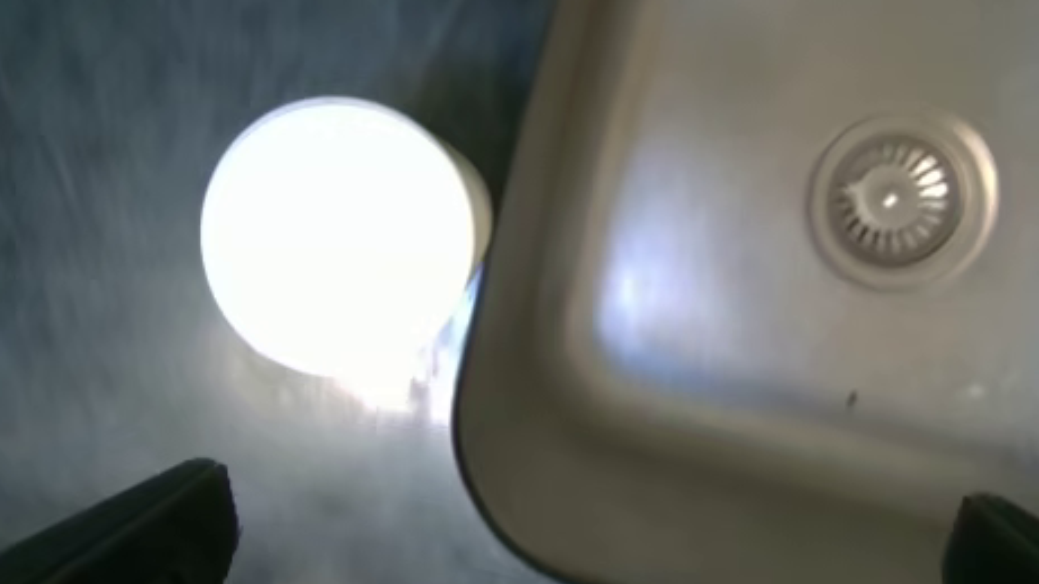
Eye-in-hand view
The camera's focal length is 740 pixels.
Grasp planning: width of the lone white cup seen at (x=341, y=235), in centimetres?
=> 7.6 centimetres
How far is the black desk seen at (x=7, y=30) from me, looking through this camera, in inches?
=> 11.2 inches
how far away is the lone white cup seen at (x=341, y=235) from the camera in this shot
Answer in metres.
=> 0.203 metres
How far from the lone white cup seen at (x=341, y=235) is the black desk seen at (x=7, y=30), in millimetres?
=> 197 millimetres
